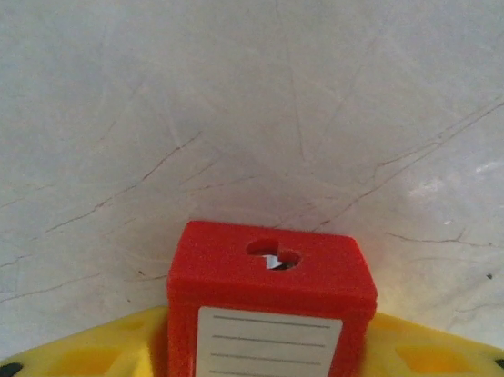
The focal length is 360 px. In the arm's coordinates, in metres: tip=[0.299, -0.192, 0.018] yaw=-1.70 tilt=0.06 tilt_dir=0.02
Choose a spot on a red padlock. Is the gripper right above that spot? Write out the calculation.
Red padlock: pixel (273, 306)
Where the gripper would land: (256, 325)
Error right in the image: about 0.003 m
Error up in the image: about 0.024 m
Image right, in the arm's axes = (cos(yaw), sin(yaw)) = (cos(-1.70), sin(-1.70)) = (-0.129, -0.992)
Image up, in the arm's axes = (-sin(yaw), cos(yaw)) = (0.992, -0.129)
Move = error right * image right + error up * image up = 0.003 * (-0.129, -0.992) + 0.024 * (0.992, -0.129) = (0.023, -0.006) m
New position = tip + move = (0.299, -0.192) + (0.023, -0.006) = (0.322, -0.198) m
Distance to move = sqrt(0.023^2 + (-0.006)^2) = 0.024 m
Lined up (within 0.02 m)? 0.024 >= 0.02, so no
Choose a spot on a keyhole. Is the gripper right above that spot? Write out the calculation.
Keyhole: pixel (277, 259)
Where the gripper would land: (256, 325)
Error right in the image: about 0.005 m
Error up in the image: about 0.026 m
Image right, in the arm's axes = (cos(yaw), sin(yaw)) = (cos(-1.70), sin(-1.70)) = (-0.129, -0.992)
Image up, in the arm's axes = (-sin(yaw), cos(yaw)) = (0.992, -0.129)
Move = error right * image right + error up * image up = 0.005 * (-0.129, -0.992) + 0.026 * (0.992, -0.129) = (0.025, -0.008) m
New position = tip + move = (0.299, -0.192) + (0.025, -0.008) = (0.324, -0.200) m
Distance to move = sqrt(0.025^2 + (-0.008)^2) = 0.026 m
Lined up (within 0.02 m)? 0.026 >= 0.02, so no
